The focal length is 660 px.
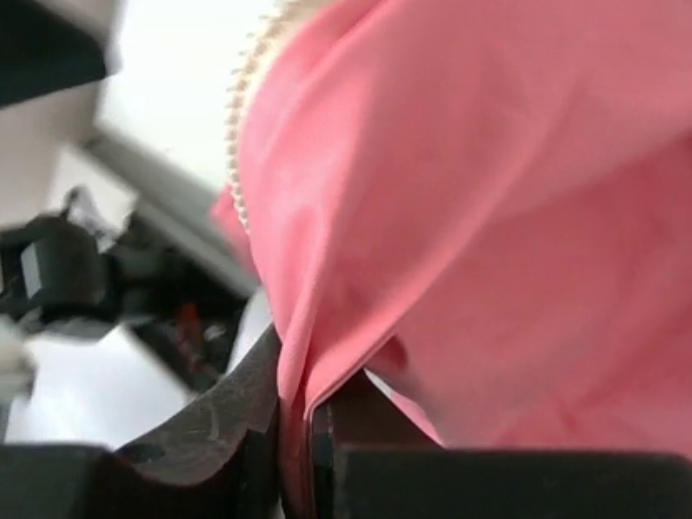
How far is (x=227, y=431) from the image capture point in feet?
0.274

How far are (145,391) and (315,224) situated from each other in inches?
21.83

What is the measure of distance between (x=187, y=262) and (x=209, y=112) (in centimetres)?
12.9

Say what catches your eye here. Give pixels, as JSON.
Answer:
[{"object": "beaded white zipper teeth", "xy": [285, 14]}]

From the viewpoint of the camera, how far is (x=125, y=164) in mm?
659

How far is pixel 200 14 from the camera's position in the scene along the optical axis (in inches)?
22.33

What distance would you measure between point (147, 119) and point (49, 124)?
170 mm

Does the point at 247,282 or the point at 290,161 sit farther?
the point at 247,282

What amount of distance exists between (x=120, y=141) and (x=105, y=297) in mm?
249

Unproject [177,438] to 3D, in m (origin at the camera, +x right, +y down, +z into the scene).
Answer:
(-0.021, 0.022, 0.081)

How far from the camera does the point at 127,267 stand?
0.520m

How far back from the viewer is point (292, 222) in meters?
0.103

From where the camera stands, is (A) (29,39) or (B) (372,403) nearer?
(B) (372,403)

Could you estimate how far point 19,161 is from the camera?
719mm

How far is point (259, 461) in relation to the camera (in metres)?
0.072

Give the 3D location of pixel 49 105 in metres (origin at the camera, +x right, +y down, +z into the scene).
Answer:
(-0.330, -0.171, 0.715)

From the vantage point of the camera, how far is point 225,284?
522 millimetres

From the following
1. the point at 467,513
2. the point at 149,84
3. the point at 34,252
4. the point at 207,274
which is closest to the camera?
the point at 467,513
